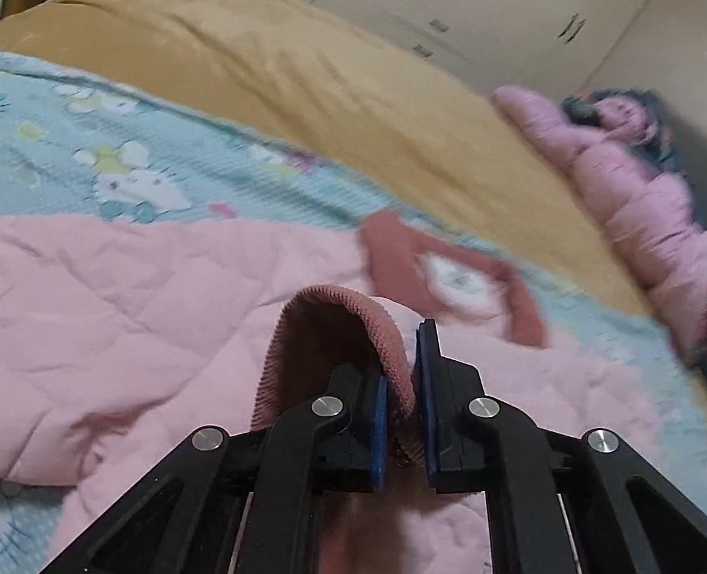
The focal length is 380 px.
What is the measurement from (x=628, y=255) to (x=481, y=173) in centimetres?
51.9

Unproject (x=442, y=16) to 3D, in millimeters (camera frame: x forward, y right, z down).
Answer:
(1947, 521, -1707)

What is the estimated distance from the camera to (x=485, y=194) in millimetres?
665

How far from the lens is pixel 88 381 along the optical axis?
154 millimetres

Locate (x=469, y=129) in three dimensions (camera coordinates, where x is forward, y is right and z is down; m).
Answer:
(0.958, 0.313, -0.430)

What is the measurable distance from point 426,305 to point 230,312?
0.548 ft

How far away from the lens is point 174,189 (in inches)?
12.66

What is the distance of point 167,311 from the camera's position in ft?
0.712

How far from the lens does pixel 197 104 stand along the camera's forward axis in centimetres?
42.1

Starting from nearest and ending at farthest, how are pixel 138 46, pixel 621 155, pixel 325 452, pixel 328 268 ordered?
pixel 325 452
pixel 328 268
pixel 138 46
pixel 621 155

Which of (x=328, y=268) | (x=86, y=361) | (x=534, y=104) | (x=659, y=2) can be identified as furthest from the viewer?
(x=659, y=2)

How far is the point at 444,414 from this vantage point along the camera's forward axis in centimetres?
7.9

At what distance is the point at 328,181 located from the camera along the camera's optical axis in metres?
0.440

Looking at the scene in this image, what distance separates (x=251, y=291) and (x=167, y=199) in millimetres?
134

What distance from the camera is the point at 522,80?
2245mm

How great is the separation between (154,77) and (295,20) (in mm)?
747

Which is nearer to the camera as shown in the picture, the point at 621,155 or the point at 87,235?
the point at 87,235

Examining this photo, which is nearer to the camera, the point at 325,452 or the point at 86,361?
the point at 325,452

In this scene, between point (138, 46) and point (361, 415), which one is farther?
point (138, 46)

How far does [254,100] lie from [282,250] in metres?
0.320

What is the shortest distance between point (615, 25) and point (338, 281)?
303.5cm

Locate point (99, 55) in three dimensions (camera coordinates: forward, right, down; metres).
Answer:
(0.379, -0.375, -0.303)

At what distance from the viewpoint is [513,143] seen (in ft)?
3.780
